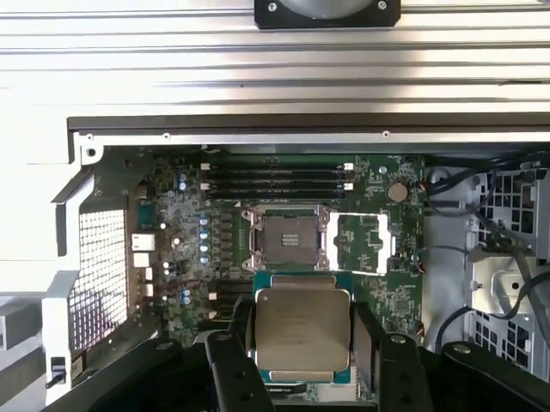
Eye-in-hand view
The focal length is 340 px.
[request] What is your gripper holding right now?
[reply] I'm holding a square processor chip with a metal top.
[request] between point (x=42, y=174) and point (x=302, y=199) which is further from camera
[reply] point (x=302, y=199)
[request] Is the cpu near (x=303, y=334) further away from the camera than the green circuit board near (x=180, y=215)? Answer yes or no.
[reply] no
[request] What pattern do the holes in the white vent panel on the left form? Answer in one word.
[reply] Grid
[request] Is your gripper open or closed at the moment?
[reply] Closed on an object
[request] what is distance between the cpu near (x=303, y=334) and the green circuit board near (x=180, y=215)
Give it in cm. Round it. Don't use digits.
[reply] twenty-five centimetres
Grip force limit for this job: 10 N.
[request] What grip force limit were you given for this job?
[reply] The grip force limit for this job is 10 N.
